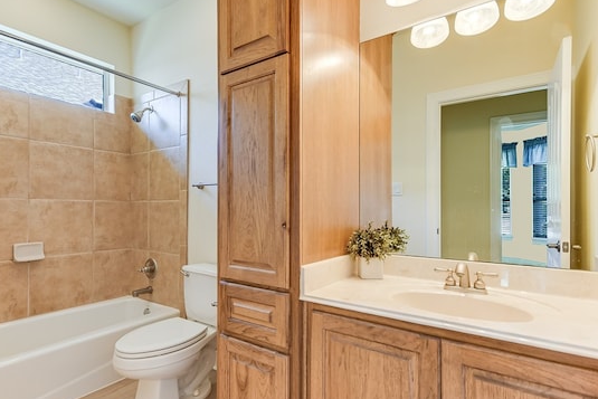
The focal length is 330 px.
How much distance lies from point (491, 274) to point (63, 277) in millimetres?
2819

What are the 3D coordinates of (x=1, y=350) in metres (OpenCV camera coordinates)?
(-1.95, 0.99, 2.11)

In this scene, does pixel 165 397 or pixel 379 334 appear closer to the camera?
pixel 379 334

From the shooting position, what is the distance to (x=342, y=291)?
133cm

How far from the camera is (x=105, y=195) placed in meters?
2.71

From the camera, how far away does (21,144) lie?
89.4 inches

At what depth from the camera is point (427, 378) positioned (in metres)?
1.03

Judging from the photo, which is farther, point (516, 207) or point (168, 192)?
point (168, 192)

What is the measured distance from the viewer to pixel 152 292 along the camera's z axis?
2691 mm

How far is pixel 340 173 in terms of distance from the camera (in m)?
1.57

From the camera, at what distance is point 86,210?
2.60 m

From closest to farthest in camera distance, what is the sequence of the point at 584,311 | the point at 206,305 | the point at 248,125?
the point at 584,311
the point at 248,125
the point at 206,305

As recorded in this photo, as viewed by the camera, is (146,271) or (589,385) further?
(146,271)

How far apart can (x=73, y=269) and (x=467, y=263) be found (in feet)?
8.92

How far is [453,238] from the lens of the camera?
5.13ft

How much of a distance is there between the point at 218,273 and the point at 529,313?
124cm

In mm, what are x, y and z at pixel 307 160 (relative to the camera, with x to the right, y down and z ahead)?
(36, -160, 1348)

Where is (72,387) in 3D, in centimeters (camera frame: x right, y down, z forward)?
(-137, 114, 195)

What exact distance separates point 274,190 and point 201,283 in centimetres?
114

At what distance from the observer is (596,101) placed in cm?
125

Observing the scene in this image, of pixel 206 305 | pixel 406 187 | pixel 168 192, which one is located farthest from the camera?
pixel 168 192

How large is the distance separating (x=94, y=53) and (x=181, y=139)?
3.62ft

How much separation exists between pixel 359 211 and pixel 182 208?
144 centimetres
